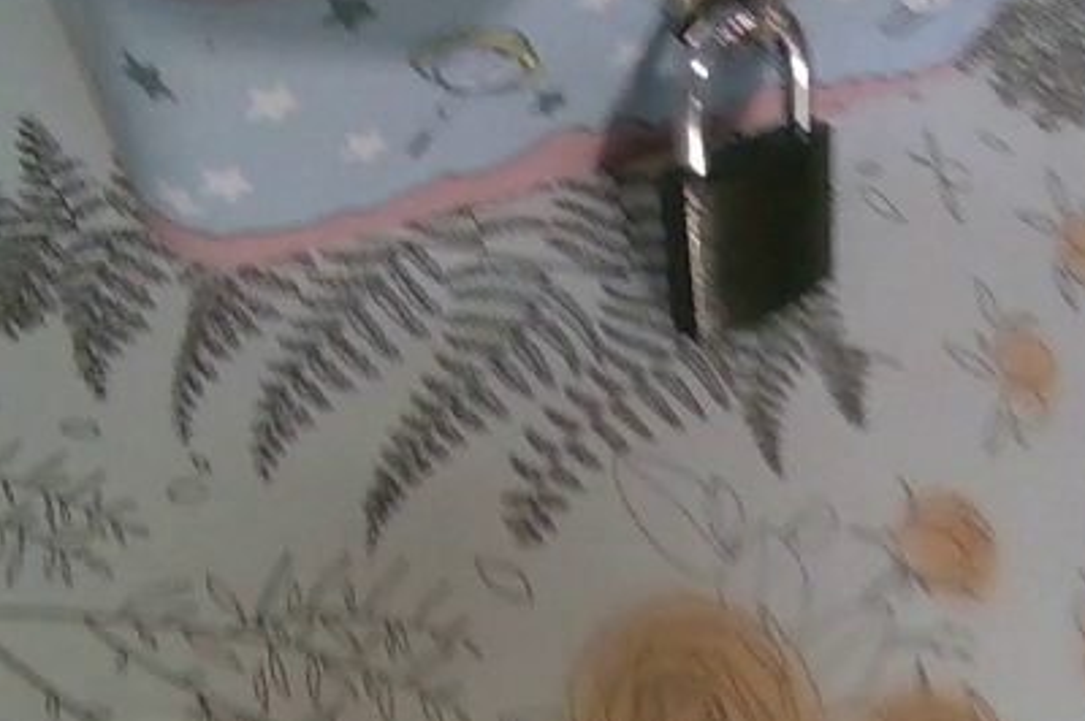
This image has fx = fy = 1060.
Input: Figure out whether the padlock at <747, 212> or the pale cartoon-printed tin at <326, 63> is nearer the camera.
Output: The pale cartoon-printed tin
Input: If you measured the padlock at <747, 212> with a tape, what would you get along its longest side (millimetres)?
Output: 50 mm
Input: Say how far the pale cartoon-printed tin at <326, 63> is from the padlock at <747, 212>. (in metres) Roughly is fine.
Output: 0.07 m
